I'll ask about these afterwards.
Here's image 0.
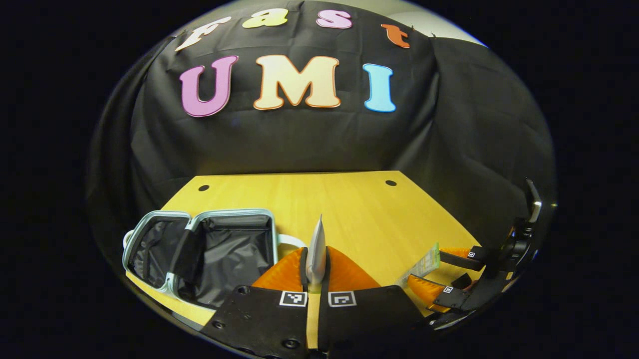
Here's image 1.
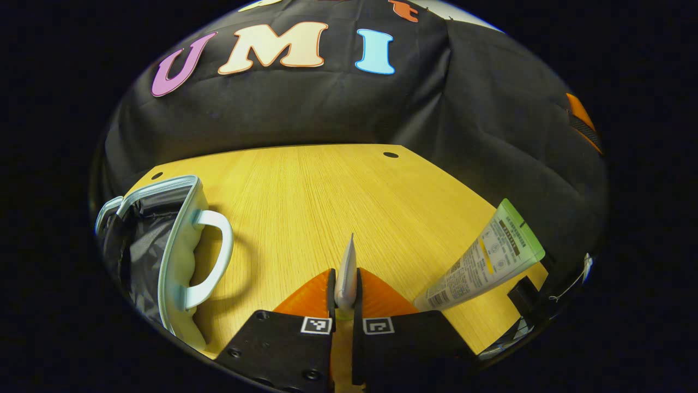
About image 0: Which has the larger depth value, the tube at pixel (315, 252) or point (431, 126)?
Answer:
point (431, 126)
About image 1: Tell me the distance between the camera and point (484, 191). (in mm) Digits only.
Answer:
669
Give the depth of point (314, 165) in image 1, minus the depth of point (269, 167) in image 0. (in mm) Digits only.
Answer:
-264
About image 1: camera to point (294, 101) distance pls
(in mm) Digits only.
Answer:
457
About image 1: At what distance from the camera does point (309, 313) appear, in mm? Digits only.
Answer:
74
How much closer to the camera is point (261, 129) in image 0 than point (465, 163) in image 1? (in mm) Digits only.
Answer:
97
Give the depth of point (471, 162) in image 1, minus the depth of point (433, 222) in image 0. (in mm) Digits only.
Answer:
236
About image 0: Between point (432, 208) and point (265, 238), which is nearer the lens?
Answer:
point (265, 238)
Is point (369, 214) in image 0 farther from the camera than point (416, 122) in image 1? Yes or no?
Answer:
no
